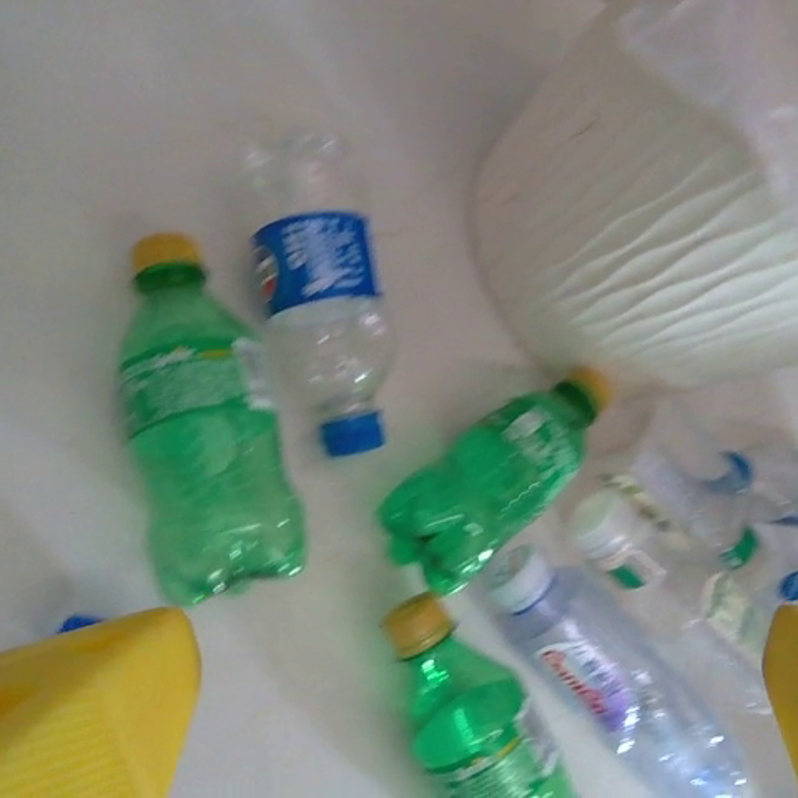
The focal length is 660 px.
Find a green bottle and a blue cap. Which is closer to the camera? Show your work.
Green bottle: at (481, 743), depth ≈ 27.9 cm
Blue cap: at (359, 433), depth ≈ 31.3 cm
Compare the depths: 27.9 < 31.3
Closer: green bottle
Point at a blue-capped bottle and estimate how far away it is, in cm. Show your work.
Location: (315, 266)
Endpoints: (292, 135), (351, 452)
Size in pixels = √((351 − 292)² + (452 − 135)²) = 322 px
Real size ≈ 15.5 cm
Distance from the camera = focal length × real size / size in pixels = 660 × 15.5 / 322 = 31.8 cm
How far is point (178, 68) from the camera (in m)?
0.346
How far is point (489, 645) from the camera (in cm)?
35.5
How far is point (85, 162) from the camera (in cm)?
30.9
